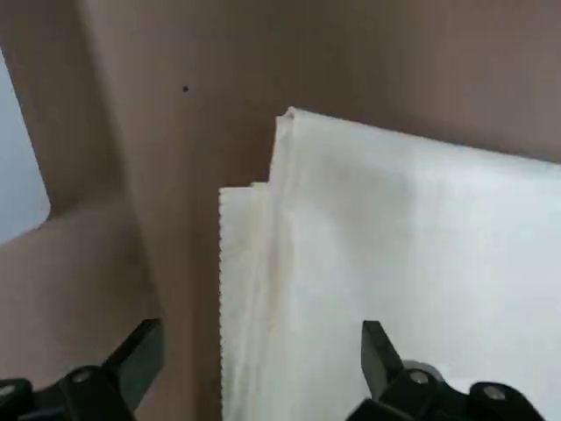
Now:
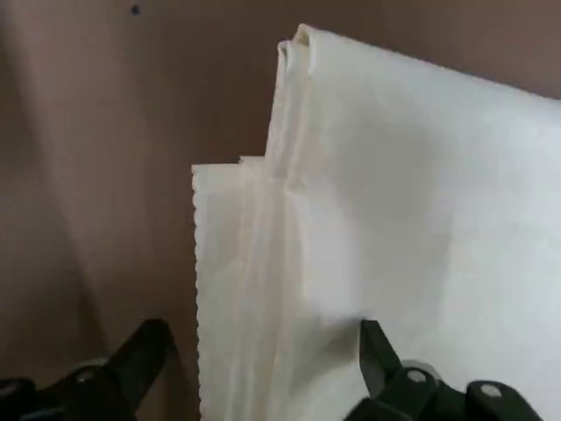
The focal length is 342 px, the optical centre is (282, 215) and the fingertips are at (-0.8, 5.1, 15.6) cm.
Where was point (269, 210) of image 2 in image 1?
[270, 223]
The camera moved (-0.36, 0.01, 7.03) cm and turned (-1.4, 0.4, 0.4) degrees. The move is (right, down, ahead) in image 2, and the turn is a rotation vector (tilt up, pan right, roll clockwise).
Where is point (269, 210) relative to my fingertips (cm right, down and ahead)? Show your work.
Same point in image 1: (270, 223)
Lens distortion: small
Without the rotation = (270, 223) rotated by (1.4, -0.4, -0.4) degrees = (268, 215)
Disparity in y = 215 - 210 = 5 px, too small to triangulate
Depth by eye: about 13.9 cm
Right of the camera = (x - centre x) * depth / focal length = (269 - 282) * 13.9 / 342 = -0.5 cm
Down from the camera = (y - centre y) * depth / focal length = (210 - 215) * 13.9 / 342 = -0.2 cm
Offset = (right, down, depth) - fingertips = (-0.5, -0.2, 13.9) - (-0.8, 5.1, 15.6) = (0.3, -5.3, -1.7) cm
Would the fingertips close on that exact spot? no
